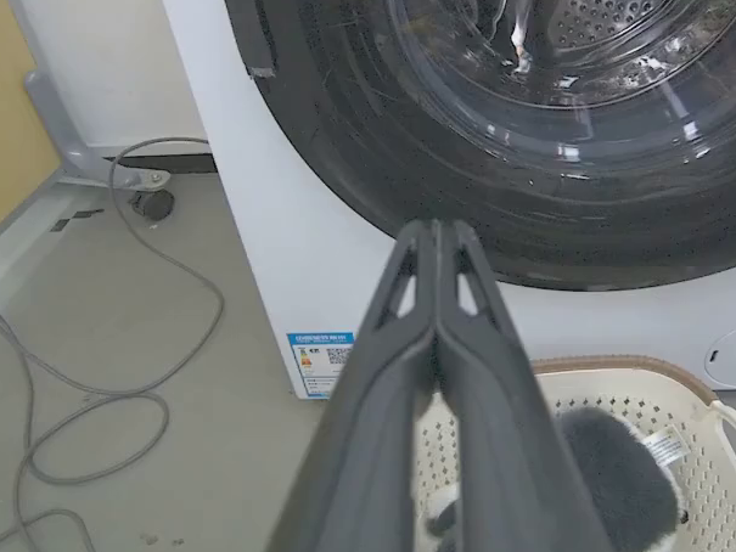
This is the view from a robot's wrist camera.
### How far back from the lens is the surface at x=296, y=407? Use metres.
0.752 metres

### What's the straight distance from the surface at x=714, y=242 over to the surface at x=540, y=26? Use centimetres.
21.8 centimetres

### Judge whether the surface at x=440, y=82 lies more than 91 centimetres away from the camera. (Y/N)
N

